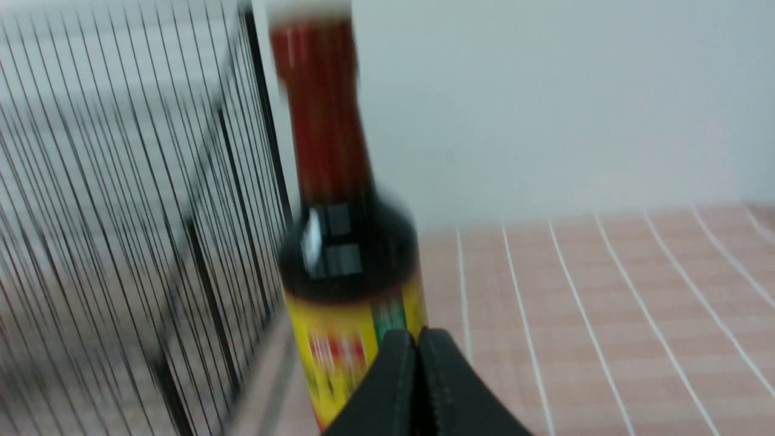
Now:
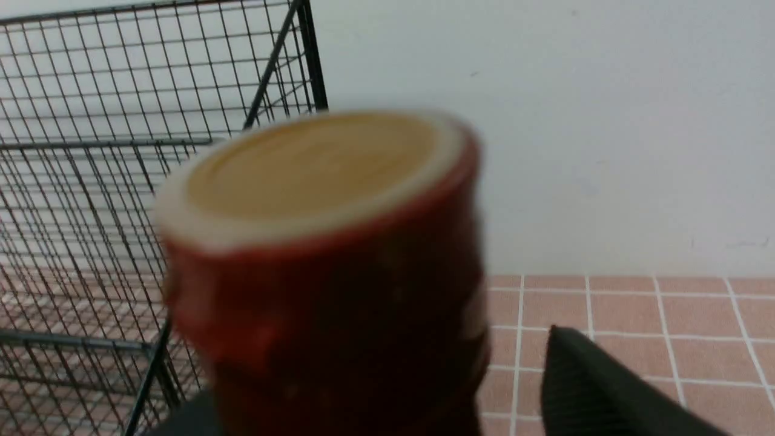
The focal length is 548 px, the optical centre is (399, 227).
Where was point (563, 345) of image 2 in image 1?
on the gripper
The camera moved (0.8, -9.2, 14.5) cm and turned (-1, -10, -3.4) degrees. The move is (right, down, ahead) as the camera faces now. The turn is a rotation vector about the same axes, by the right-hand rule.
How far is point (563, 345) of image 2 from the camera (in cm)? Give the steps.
Match in image 1: it moves with the camera, so can't triangulate
Depth by eye ≈ 10.5 cm
